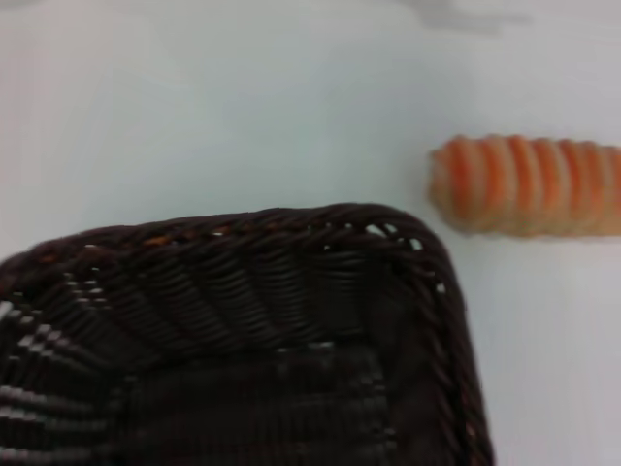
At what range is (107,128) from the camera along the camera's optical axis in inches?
14.15

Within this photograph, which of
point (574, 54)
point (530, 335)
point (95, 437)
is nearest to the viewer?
point (95, 437)

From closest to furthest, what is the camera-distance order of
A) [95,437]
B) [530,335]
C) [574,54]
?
[95,437] < [530,335] < [574,54]

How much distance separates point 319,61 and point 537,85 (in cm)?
16.2

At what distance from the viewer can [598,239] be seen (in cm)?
39.2

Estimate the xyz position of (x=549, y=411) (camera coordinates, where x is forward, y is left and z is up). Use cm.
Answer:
(34.0, -13.3, -10.1)

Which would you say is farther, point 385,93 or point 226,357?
point 385,93

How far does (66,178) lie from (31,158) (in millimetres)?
23

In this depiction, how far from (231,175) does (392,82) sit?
137mm

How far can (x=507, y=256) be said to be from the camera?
375 mm

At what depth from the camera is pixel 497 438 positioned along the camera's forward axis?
12.97 inches

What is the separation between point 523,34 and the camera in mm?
452

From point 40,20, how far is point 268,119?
0.522ft

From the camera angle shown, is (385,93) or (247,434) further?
(385,93)

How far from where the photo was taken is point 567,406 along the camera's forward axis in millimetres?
343

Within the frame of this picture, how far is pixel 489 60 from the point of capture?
0.436 m

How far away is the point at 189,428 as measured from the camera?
30.1cm

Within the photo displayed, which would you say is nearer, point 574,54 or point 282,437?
point 282,437

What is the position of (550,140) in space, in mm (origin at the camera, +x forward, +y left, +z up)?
(379, -149, 60)

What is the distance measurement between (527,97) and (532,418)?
226 millimetres

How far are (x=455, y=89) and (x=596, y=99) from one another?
0.361 ft

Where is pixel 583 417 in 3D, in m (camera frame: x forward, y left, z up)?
(0.343, -0.154, -0.106)

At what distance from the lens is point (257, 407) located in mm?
307
